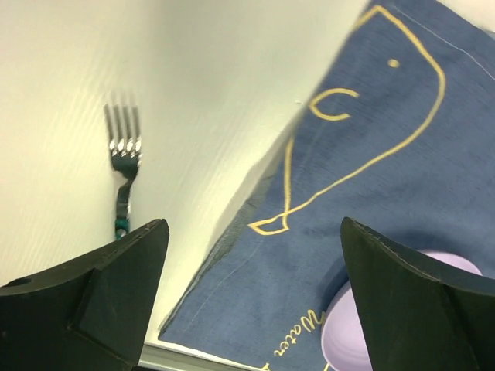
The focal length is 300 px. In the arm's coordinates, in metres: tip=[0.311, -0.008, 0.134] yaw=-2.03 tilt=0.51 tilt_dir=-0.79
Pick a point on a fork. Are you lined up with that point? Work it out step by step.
Fork: at (122, 117)
Going straight down, the gripper lands at: (229, 156)
Offset right in the picture ≈ -0.082 m
Offset up in the picture ≈ 0.035 m
Picture right, in the arm's axes = (cos(yaw), sin(yaw)) = (cos(-2.03), sin(-2.03)) = (-0.443, -0.896)
Picture up, in the arm's axes = (-sin(yaw), cos(yaw)) = (0.896, -0.443)
Move = offset right × picture right + offset up × picture up = -0.082 × (-0.443, -0.896) + 0.035 × (0.896, -0.443) = (0.068, 0.058) m
Goal = tip + move = (0.311, -0.008) + (0.068, 0.058) = (0.379, 0.050) m
Distance to move = √(0.068² + 0.058²) = 0.089 m
Lined up (within 0.02 m)? 0.089 ≥ 0.02, so no
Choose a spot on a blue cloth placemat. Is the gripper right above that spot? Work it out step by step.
Blue cloth placemat: at (390, 151)
Going straight down, the gripper lands at: (229, 156)
Offset right in the picture ≈ 0.145 m
Offset up in the picture ≈ -0.001 m
Picture right, in the arm's axes = (cos(yaw), sin(yaw)) = (cos(-2.03), sin(-2.03)) = (-0.443, -0.896)
Picture up, in the arm's axes = (-sin(yaw), cos(yaw)) = (0.896, -0.443)
Move = offset right × picture right + offset up × picture up = 0.145 × (-0.443, -0.896) + (-0.001) × (0.896, -0.443) = (-0.065, -0.129) m
Goal = tip + move = (0.311, -0.008) + (-0.065, -0.129) = (0.246, -0.137) m
Distance to move = √((-0.065)² + (-0.129)²) = 0.144 m
Lined up (within 0.02 m)? 0.144 ≥ 0.02, so no
